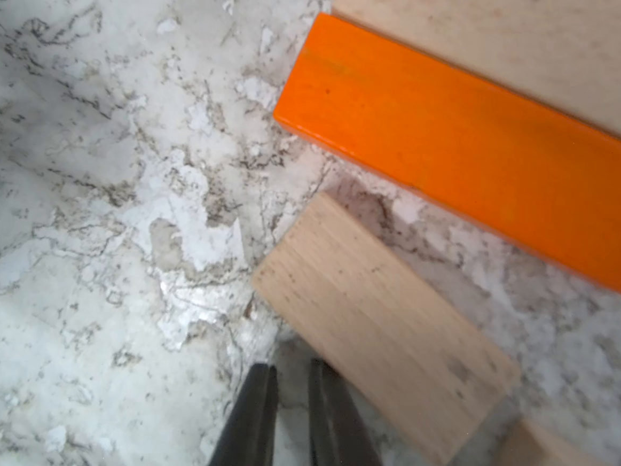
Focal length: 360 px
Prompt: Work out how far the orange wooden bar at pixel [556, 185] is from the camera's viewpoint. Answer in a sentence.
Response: It's 0.080 m away.

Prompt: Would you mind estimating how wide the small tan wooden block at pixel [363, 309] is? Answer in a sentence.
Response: I'd say 0.028 m.

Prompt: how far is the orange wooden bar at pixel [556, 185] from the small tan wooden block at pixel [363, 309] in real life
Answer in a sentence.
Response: It comes to 0.050 m.

